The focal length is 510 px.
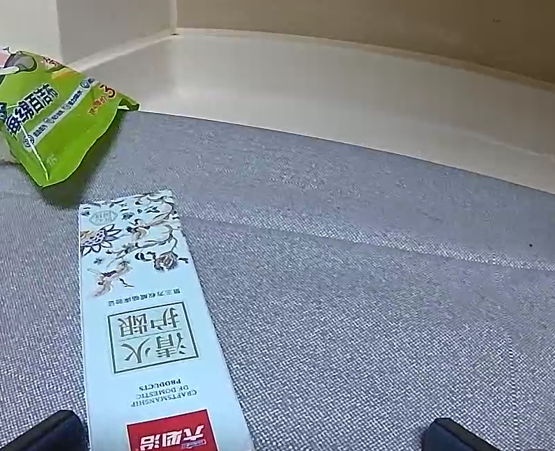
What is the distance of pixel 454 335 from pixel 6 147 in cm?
24.9

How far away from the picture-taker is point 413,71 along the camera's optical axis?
1.250 feet

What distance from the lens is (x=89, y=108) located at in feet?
0.920

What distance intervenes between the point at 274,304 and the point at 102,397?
0.083m

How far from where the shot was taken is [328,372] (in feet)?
0.540

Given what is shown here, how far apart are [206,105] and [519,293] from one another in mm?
325

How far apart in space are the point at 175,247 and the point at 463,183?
171 millimetres

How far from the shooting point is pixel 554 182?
367mm

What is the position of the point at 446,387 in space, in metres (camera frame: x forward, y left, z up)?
(0.160, -0.056, -0.052)

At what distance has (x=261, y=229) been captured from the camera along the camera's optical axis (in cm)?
23.7

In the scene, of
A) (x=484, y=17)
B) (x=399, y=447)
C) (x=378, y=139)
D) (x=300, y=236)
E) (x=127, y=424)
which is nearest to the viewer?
(x=127, y=424)

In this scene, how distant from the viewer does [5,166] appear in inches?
11.30

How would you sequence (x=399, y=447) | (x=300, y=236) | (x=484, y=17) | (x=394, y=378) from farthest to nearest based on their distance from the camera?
(x=484, y=17) → (x=300, y=236) → (x=394, y=378) → (x=399, y=447)

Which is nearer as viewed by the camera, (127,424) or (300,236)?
(127,424)

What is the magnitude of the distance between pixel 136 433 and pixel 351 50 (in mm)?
347

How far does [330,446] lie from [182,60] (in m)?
0.381

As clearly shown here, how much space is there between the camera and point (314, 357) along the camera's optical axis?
0.170 m

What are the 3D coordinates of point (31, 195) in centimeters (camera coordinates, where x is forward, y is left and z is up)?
(26.5, 13.4, 2.0)

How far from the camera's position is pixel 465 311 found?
19.4 centimetres

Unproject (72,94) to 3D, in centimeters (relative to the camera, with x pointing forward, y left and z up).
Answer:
(27.9, 11.7, 7.9)

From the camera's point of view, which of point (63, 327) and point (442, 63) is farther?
point (442, 63)

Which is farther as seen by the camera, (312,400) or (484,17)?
(484,17)

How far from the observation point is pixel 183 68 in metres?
0.444
